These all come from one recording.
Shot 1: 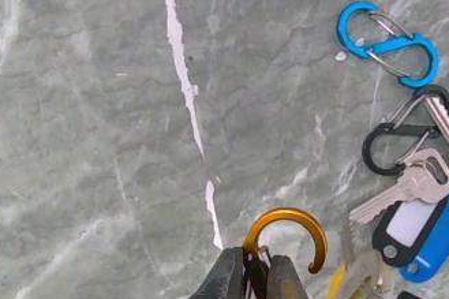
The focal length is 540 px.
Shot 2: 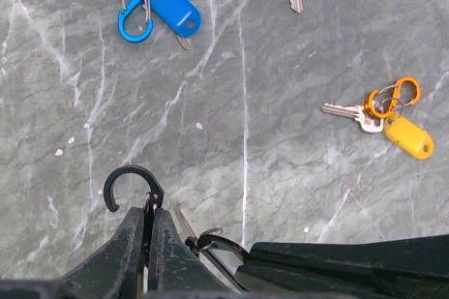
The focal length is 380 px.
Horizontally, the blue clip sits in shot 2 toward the left.
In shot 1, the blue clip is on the right.
